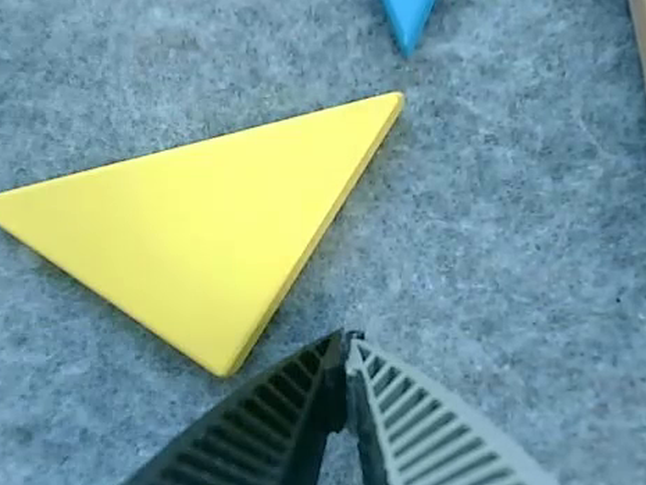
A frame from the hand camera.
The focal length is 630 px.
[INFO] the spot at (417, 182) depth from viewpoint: 13 cm
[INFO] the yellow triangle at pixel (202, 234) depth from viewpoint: 13 cm
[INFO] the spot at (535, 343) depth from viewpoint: 12 cm
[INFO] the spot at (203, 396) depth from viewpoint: 13 cm
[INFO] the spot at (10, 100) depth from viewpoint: 15 cm
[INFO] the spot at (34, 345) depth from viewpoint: 14 cm
